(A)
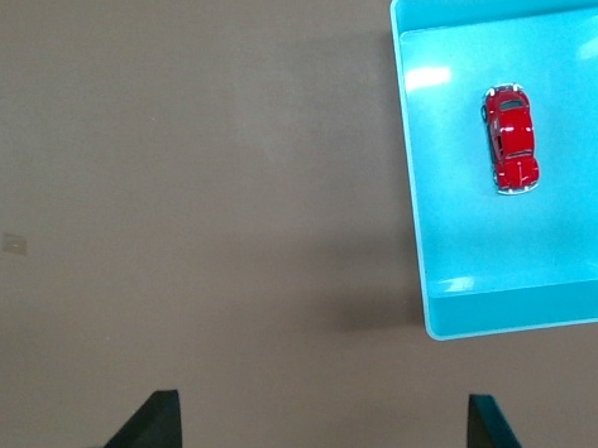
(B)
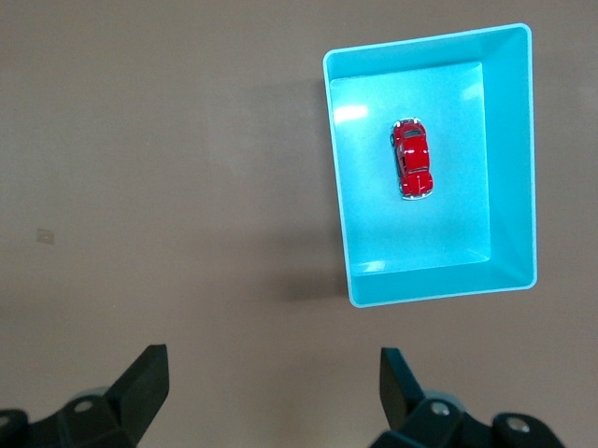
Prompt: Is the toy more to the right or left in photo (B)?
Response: Right

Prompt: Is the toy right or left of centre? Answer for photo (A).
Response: Right

